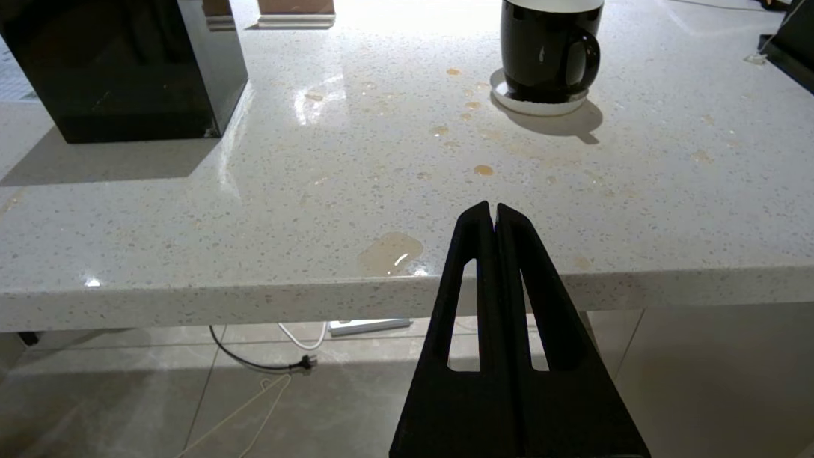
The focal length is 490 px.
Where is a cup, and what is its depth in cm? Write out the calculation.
Location: (547, 41)
Edge pixels: (501, 40), (598, 45)
Span in the image = √((598 - 501)² + (45 - 40)²) = 97 px
True span ≈ 8.9 cm
Distance from the camera = focal length × true span / span in the image = 490 × 8.9 / 97 = 45.0 cm
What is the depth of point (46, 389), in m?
1.199
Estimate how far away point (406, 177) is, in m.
0.400
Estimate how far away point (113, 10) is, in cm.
35.3
